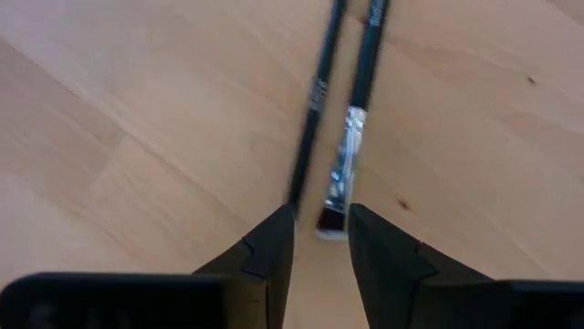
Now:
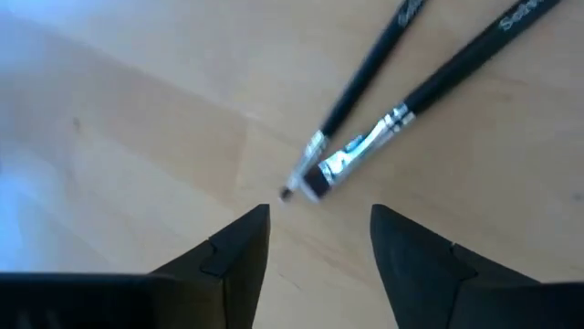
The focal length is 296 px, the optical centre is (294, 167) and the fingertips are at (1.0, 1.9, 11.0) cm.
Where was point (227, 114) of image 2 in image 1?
[101, 121]
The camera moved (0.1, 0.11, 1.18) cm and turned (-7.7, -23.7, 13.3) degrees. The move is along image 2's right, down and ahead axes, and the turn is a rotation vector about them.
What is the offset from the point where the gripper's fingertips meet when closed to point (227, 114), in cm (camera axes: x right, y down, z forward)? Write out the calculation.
Match in image 1: (101, 121)
Lens distortion: small
Corrected for the turn = (101, 121) rotated by (7.7, 23.7, -13.3) degrees = (234, 117)
Shift in x = 234 - 227 = 7 px, too small to triangulate
Depth by eye ≈ 14.8 cm
Right of the camera = (x - centre x) · depth / focal length = (227 - 294) · 14.8 / 296 = -3.4 cm
Down from the camera = (y - centre y) · depth / focal length = (114 - 167) · 14.8 / 296 = -2.7 cm
Offset = (right, down, depth) - fingertips = (-3.4, -2.7, 14.8) - (1.0, 1.9, 11.0) = (-4.4, -4.6, 3.8) cm
Between the fingers? no
